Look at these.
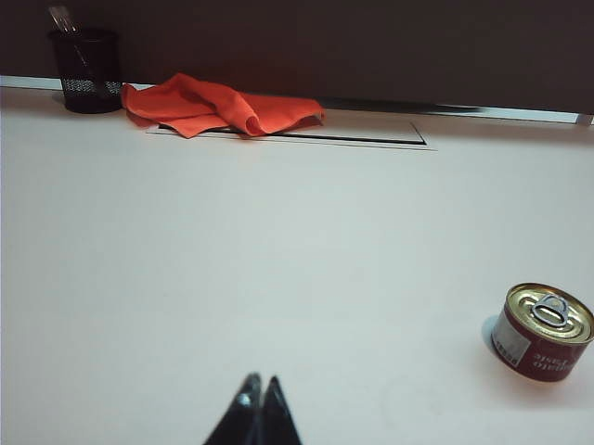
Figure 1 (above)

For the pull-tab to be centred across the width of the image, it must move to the left.
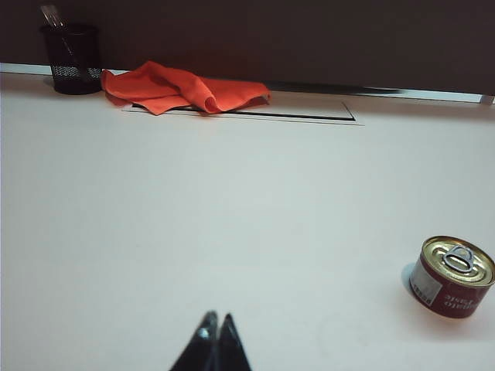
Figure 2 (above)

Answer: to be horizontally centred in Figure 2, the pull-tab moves left.
